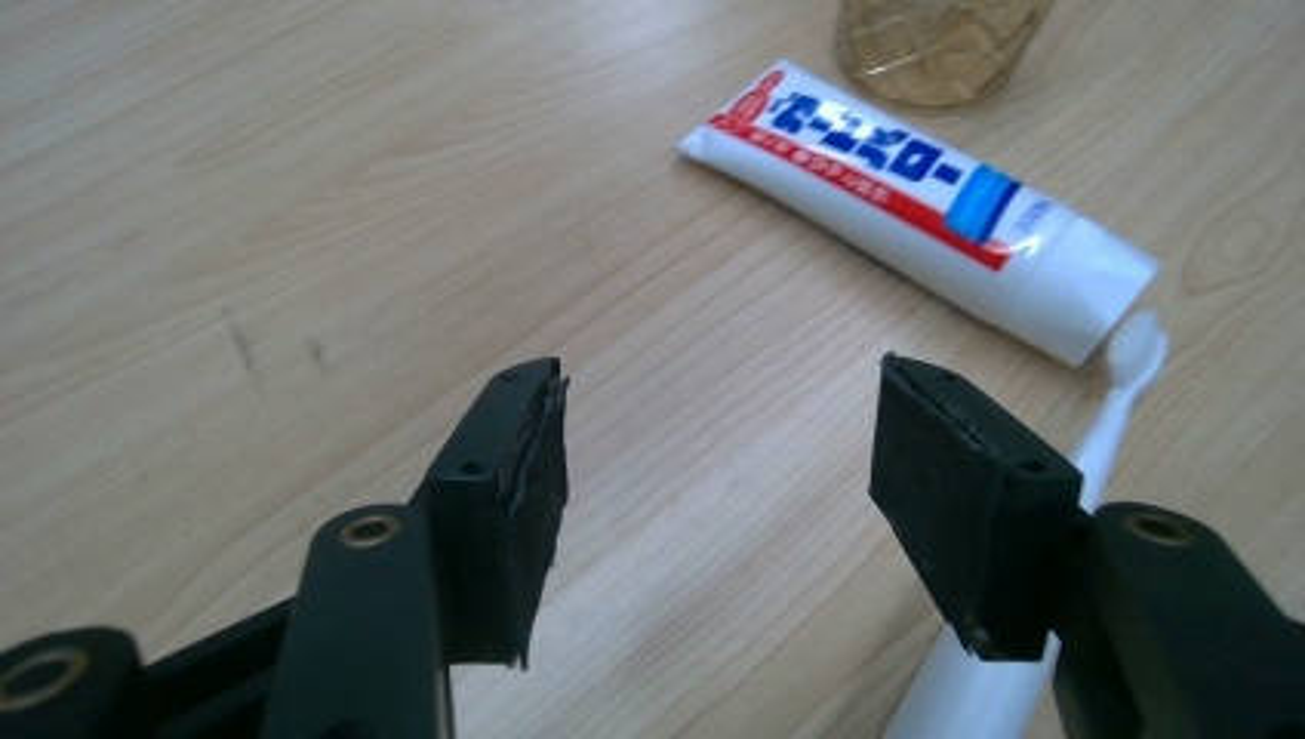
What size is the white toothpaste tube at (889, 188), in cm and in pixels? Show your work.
True span ≈ 14.3 cm
Edge pixels: (732, 101), (1120, 317)
Span in the image = √((1120 - 732)² + (317 - 101)²) = 444 px
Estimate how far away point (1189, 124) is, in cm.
25.0
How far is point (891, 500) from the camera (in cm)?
9.6
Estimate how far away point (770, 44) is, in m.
0.280
